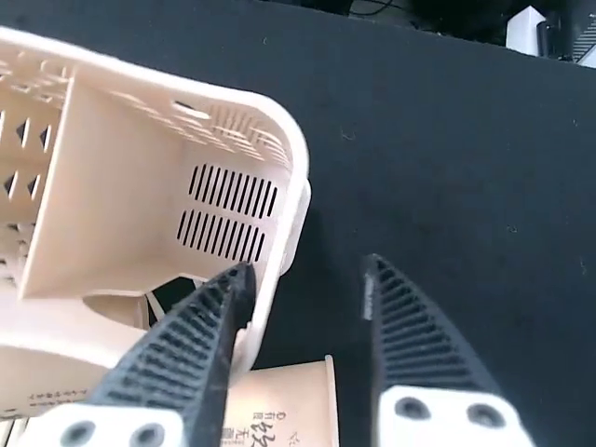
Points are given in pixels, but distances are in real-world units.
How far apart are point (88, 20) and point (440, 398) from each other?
1.174 feet

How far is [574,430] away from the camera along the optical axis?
23.0 cm

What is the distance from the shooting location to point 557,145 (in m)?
0.295

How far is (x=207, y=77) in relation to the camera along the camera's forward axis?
0.993 feet

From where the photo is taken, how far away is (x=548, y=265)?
26.4cm

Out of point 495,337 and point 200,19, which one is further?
point 200,19

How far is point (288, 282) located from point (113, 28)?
235 mm

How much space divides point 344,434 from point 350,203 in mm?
135

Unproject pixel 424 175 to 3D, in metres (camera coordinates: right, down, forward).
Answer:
(0.078, -0.033, 0.283)

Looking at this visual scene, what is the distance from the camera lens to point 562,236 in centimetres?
27.1

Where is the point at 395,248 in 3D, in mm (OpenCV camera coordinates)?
(54, 15, 264)

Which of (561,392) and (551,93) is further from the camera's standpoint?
(551,93)

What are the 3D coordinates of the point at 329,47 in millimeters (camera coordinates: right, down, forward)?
(15, -133, 317)

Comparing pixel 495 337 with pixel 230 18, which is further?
pixel 230 18

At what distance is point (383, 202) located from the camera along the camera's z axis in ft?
0.901

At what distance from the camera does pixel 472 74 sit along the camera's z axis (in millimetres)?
314

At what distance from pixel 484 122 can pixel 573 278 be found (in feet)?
0.391

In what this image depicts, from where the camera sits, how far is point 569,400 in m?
0.236

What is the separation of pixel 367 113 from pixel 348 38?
0.068 meters

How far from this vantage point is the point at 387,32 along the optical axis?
0.325 m
